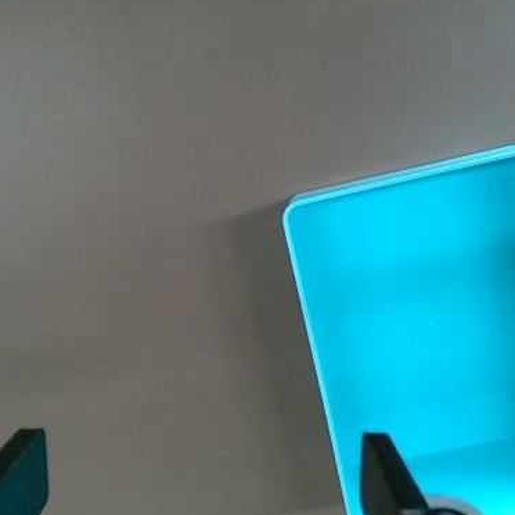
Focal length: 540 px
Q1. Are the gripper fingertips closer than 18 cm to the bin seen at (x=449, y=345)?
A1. no

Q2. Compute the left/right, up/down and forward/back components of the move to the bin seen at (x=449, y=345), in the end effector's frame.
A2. right: 21.9 cm, down: 7.8 cm and forward: 36.2 cm

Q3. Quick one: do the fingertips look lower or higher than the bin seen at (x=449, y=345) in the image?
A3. lower

